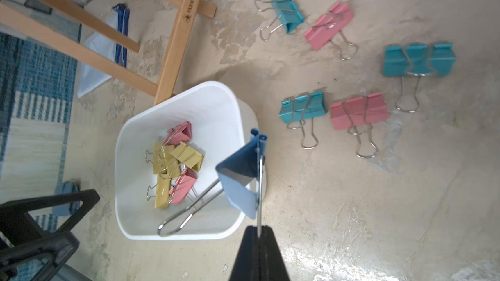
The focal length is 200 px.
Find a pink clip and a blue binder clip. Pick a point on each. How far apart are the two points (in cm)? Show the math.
Pink clip: pixel (330, 23), depth: about 22.1 cm
Blue binder clip: pixel (289, 16), depth: about 25.1 cm
Gap in the image plane: about 4.7 cm
Depth gap = 25.1 - 22.1 = 3.0 cm
Straight-line distance = sqrt(gap in the image plane^2 + depth gap^2) = sqrt(4.7^2 + 3.0^2) = 5.6 cm
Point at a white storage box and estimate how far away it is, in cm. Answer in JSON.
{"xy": [222, 118], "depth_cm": 30.3}
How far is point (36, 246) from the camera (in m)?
0.137
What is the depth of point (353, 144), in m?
0.212
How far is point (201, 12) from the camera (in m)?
0.323
